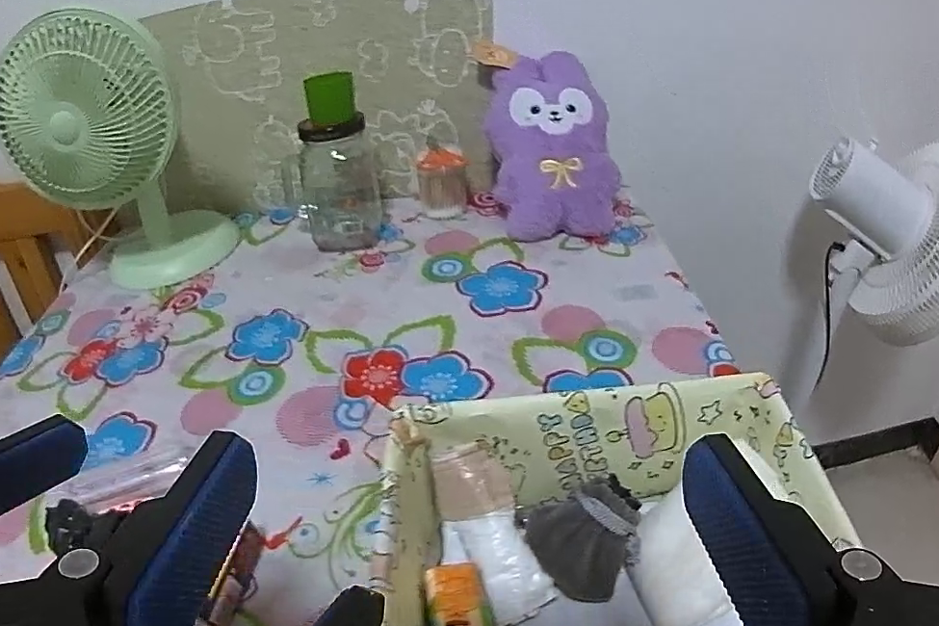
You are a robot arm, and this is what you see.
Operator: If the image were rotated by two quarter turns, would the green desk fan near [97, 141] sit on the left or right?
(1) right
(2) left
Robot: 1
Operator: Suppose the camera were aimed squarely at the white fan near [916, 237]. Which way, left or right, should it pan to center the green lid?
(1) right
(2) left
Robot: 2
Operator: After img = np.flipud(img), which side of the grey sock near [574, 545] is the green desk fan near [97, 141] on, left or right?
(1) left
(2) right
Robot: 1
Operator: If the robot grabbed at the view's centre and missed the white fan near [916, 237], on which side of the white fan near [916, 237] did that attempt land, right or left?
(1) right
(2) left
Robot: 2
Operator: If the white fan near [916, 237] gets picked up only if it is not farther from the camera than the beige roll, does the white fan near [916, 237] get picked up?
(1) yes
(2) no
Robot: 2
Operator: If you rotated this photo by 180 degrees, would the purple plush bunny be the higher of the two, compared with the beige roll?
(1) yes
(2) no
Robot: 2
